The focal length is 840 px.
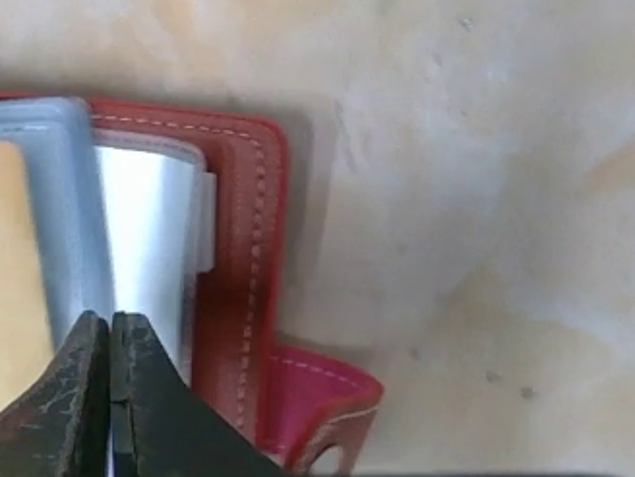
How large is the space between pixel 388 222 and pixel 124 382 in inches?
2.27

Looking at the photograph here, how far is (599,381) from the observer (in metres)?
0.140

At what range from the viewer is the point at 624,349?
137mm

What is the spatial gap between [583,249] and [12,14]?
0.116 metres

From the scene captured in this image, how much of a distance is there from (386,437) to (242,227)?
0.044 m

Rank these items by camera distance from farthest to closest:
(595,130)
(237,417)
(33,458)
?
(237,417) → (595,130) → (33,458)

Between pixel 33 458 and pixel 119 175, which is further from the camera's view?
pixel 119 175

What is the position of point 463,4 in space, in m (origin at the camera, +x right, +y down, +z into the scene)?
(0.022, -0.036, 0.135)

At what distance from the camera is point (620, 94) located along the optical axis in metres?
0.131

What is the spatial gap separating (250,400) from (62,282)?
0.133ft

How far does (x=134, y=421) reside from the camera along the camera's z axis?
0.093 metres

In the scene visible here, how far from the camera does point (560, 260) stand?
13.8 centimetres

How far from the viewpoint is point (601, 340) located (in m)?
0.138

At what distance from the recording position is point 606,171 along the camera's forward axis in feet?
0.437

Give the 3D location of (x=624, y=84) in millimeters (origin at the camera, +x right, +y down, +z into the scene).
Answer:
(43, -22, 130)

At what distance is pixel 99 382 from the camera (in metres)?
0.107

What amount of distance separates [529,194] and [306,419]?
53mm

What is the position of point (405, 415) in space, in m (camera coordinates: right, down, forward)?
(0.014, 0.030, 0.151)

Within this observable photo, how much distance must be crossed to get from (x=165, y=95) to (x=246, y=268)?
1.44 inches

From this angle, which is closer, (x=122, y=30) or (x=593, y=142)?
(x=593, y=142)

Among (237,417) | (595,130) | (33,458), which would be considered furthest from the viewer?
(237,417)

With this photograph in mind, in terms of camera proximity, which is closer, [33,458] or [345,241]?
[33,458]

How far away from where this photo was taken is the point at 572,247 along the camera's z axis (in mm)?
137
